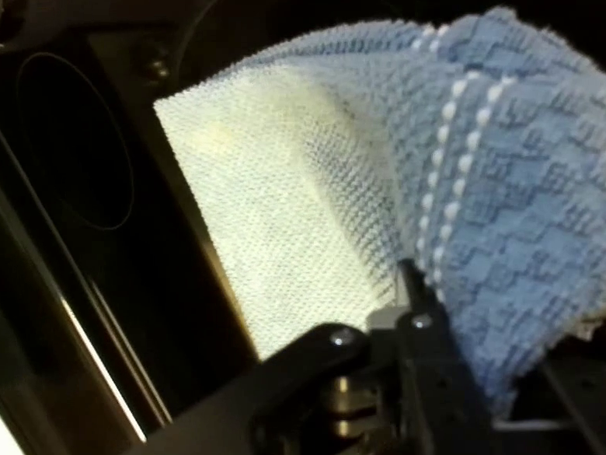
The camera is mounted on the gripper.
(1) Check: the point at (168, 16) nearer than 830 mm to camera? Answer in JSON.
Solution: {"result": true}
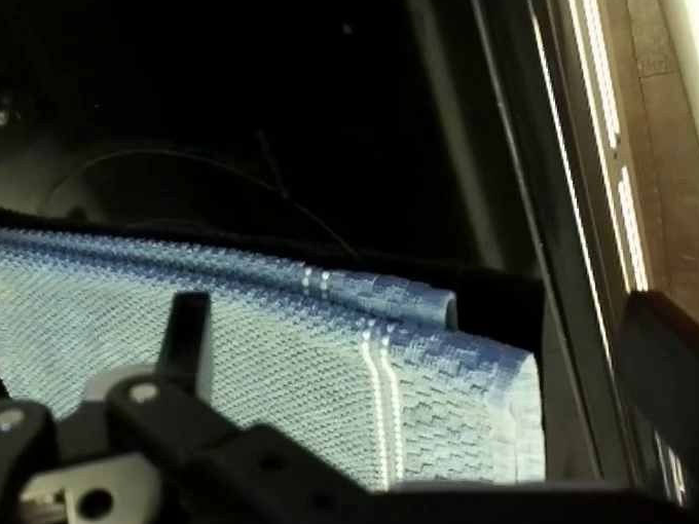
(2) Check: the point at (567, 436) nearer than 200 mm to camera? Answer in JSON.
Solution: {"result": false}
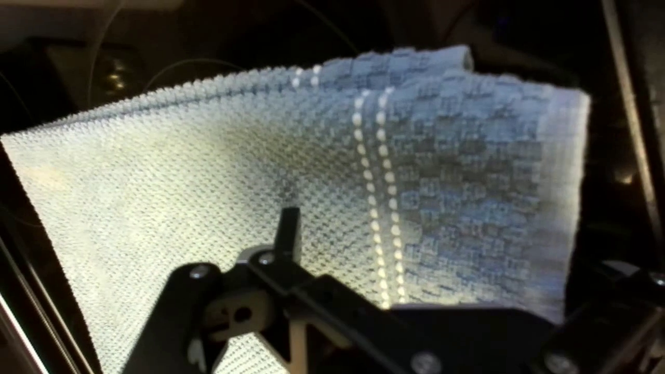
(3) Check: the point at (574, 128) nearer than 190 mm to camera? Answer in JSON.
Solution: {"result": true}
